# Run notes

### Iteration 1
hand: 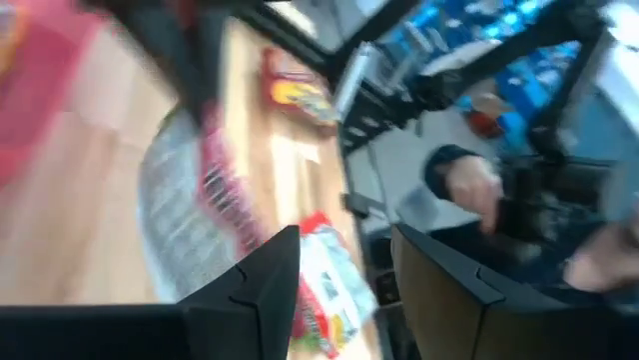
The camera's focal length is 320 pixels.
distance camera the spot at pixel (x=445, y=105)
around 28.7 inches
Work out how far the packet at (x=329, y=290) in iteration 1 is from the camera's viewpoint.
around 13.1 inches

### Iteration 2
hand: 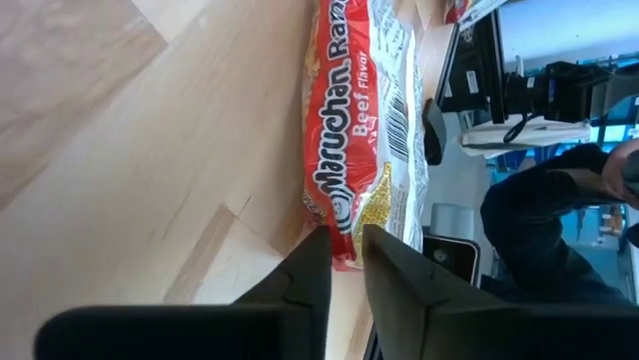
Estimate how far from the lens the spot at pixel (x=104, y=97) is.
around 2.8 inches
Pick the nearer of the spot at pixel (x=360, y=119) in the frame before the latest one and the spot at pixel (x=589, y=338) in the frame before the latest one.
the spot at pixel (x=589, y=338) in the frame before the latest one

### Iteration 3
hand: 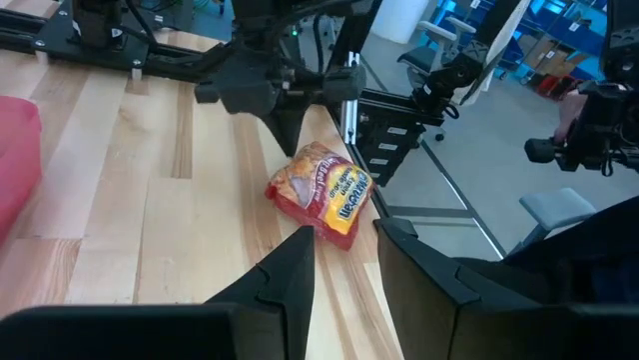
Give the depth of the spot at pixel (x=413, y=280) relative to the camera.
around 3.0 inches
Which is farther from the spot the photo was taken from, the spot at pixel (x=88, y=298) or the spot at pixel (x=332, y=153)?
the spot at pixel (x=332, y=153)
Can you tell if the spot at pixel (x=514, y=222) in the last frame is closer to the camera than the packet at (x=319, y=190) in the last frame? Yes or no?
no
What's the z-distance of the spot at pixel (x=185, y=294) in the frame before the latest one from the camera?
around 3.5 inches
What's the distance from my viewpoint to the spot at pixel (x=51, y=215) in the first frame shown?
around 8.8 inches
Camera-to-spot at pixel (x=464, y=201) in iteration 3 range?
around 86.3 inches
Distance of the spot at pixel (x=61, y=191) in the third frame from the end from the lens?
around 9.3 inches
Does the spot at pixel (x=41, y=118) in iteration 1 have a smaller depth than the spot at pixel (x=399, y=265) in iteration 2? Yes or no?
no
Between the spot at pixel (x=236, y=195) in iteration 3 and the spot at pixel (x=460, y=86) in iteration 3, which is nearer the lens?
the spot at pixel (x=236, y=195) in iteration 3
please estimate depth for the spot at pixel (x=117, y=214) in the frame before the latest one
around 2.9 inches
